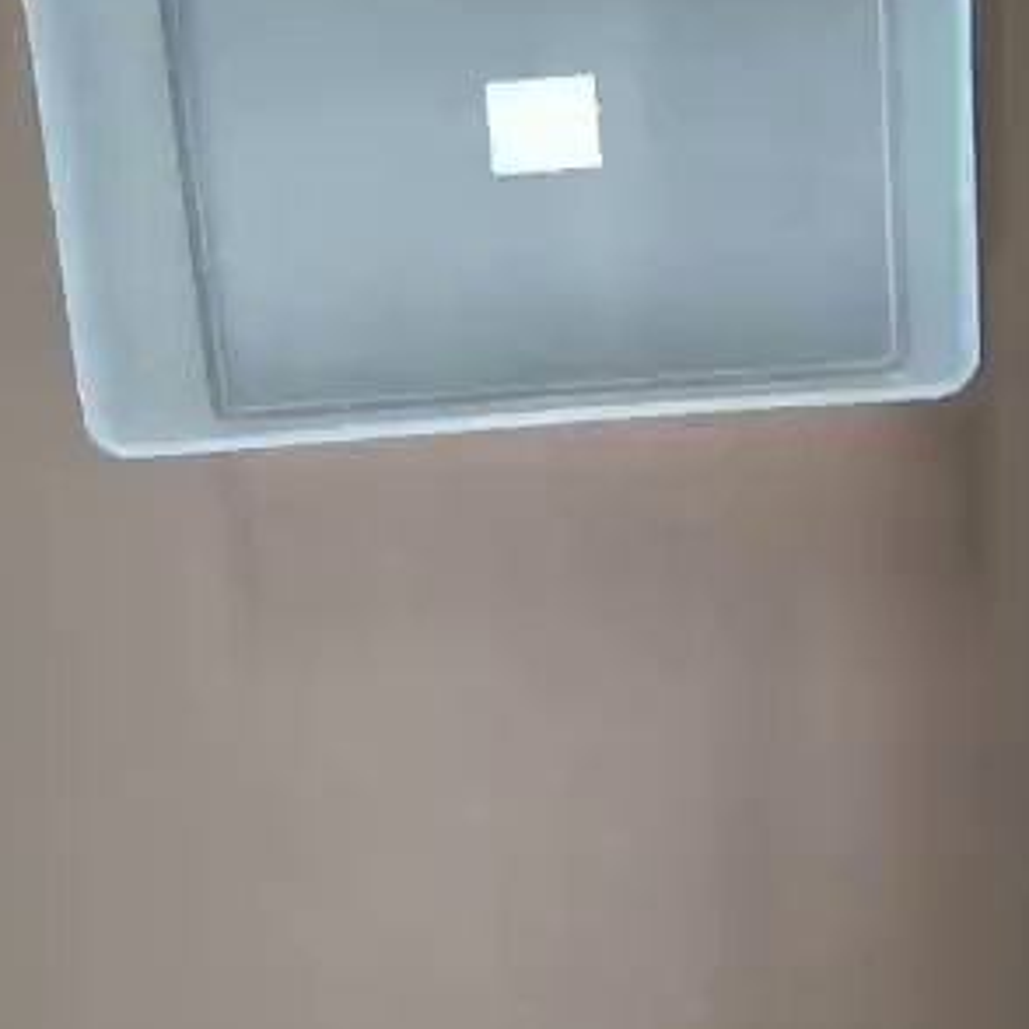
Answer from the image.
Prompt: I'm curious how wide the small white label near [544, 124] is.
Response: Roughly 0.045 m.

